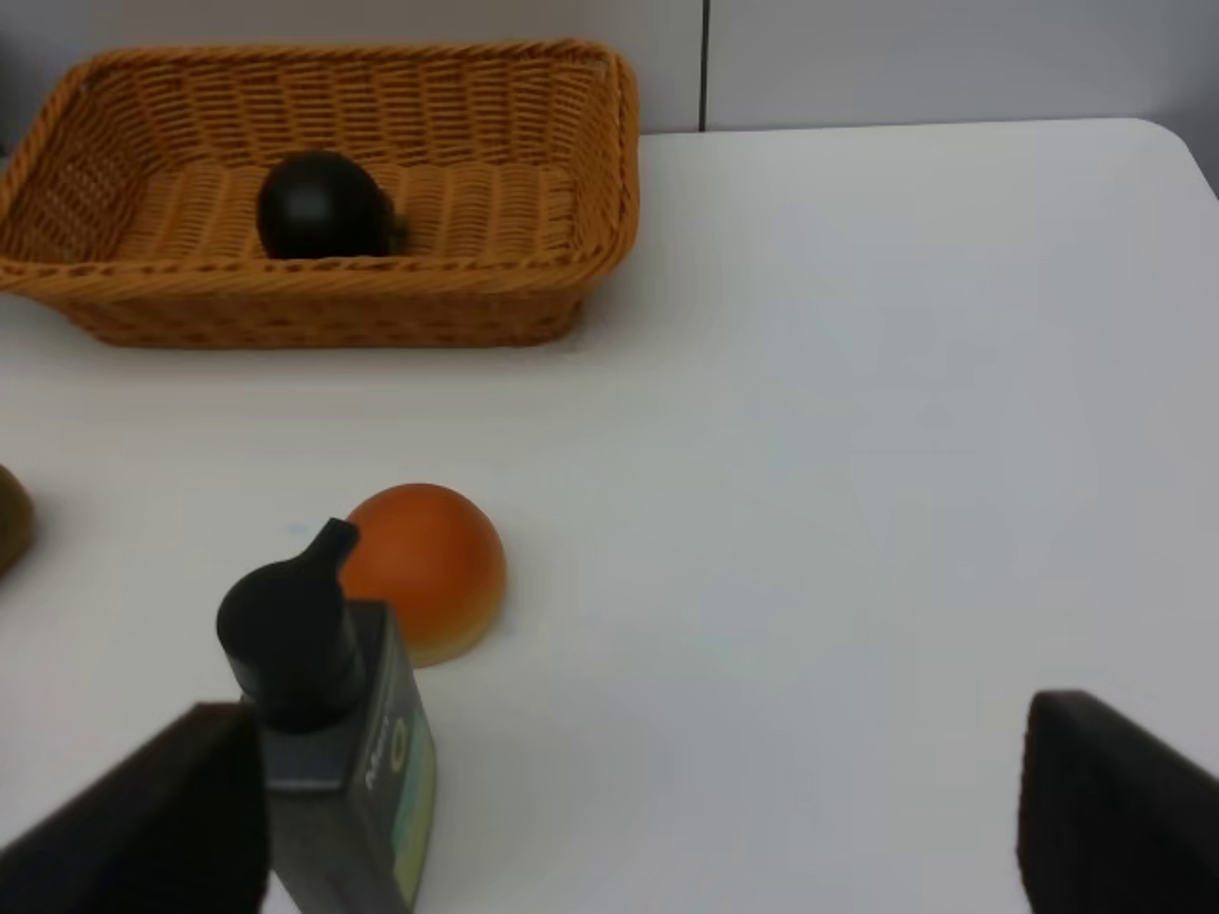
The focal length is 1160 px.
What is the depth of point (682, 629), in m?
0.443
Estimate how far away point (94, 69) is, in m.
0.609
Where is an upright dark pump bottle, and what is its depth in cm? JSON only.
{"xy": [336, 745], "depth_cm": 29.4}
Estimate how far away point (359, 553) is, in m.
0.410
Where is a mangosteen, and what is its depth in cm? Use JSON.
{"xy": [322, 204], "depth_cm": 53.3}
